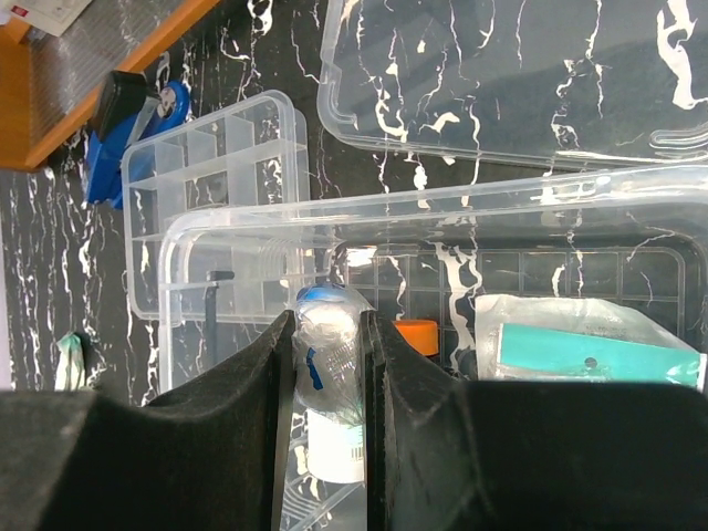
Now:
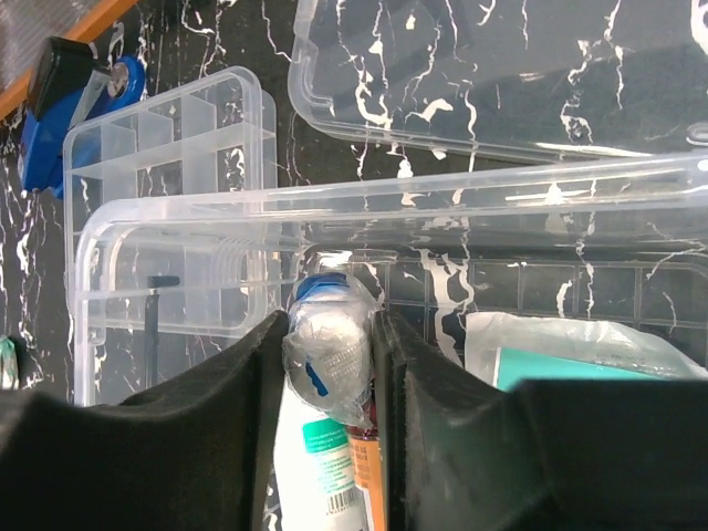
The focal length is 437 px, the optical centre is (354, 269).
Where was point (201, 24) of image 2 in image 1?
[238, 52]
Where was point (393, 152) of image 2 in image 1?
[409, 159]
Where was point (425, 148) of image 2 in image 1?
[436, 156]
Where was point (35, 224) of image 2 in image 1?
[95, 231]
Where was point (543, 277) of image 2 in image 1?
[540, 263]
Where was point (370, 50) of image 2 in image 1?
[386, 71]
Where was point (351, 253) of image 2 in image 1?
[376, 248]
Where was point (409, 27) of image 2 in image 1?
[420, 50]
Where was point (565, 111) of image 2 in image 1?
[555, 120]
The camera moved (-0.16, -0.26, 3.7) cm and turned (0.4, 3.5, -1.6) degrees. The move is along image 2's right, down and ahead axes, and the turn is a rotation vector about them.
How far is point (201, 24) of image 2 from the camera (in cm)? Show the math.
In image 1: (238, 52)
Lens distortion: small
Corrected for the turn = (238, 52) rotated by (-0.4, -3.5, 1.6) degrees = (216, 48)
Shift in y = 48 - 24 = 24 px
Pixels from centre = 48 - 269 = -221 px
Depth = (focal length * move down - pixels from centre * move ahead) / shift = (437 * (-0.26) - (-221) * 3.7) / 24 = (-113.62 - (-817.7)) / 24 = 704.08 / 24 = 29.3 cm
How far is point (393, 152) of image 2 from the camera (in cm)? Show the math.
In image 1: (409, 159)
Lens distortion: small
Corrected for the turn = (409, 159) rotated by (-0.4, -3.5, 1.6) degrees = (385, 164)
Shift in y = 164 - 152 = 12 px
Pixels from centre = 164 - 269 = -105 px
Depth = (focal length * move down - pixels from centre * move ahead) / shift = (437 * (-0.26) - (-105) * 3.7) / 12 = (-113.62 - (-388.5)) / 12 = 274.88 / 12 = 22.9 cm
